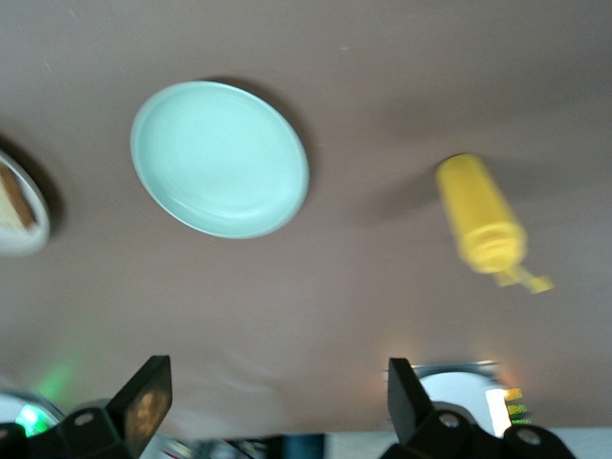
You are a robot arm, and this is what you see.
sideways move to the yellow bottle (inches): right by 6.3
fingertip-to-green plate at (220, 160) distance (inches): 12.8
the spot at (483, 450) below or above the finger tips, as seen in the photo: below
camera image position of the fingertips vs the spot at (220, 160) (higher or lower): lower
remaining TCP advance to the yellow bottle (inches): 5.6
